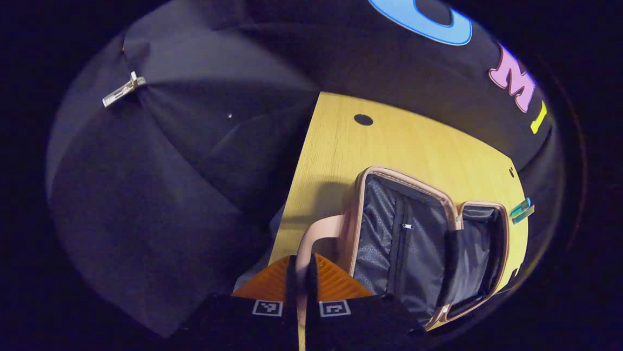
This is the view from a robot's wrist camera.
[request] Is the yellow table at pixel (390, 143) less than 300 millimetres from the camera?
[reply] No
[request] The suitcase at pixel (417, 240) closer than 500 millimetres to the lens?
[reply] Yes
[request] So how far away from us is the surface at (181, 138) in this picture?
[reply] That's 291 millimetres.
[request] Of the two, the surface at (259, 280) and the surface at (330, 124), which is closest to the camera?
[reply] The surface at (259, 280).
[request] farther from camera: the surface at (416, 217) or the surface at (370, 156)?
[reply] The surface at (370, 156) sits farther back.
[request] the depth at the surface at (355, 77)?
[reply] Looks like 407 millimetres.
